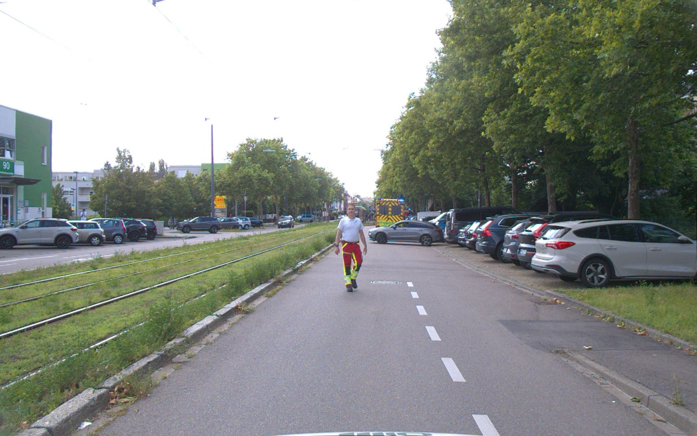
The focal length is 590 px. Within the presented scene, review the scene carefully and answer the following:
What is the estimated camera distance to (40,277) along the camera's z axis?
48.3ft

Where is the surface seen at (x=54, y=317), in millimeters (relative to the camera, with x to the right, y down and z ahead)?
(-4674, 1518, 9129)

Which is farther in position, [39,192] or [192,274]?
[39,192]

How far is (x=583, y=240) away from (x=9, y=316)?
11.3 m

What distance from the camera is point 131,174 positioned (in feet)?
189

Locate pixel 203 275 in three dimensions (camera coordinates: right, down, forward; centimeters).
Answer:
(-380, 148, 1482)

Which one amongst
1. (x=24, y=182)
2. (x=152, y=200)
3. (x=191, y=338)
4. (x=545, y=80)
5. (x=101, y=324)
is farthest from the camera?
(x=152, y=200)

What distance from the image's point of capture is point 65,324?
8.41m

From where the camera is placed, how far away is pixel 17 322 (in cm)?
839

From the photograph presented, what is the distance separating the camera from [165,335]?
6.92 meters

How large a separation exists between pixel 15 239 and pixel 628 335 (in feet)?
102

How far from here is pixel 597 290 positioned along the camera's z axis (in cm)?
1153

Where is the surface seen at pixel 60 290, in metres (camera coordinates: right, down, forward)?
(-6.23, 1.53, 12.41)

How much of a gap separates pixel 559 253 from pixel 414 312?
5.40m

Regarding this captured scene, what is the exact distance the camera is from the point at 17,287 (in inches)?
498

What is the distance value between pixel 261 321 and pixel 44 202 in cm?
4865

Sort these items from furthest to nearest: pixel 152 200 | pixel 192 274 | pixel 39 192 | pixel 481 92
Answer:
1. pixel 152 200
2. pixel 39 192
3. pixel 481 92
4. pixel 192 274

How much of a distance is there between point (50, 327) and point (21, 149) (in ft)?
147

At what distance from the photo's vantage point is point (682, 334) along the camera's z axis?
24.5 ft

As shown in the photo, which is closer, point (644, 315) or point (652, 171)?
point (644, 315)

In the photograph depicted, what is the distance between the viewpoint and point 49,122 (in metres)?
50.5

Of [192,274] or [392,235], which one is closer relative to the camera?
[192,274]

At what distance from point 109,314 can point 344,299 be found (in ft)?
13.1
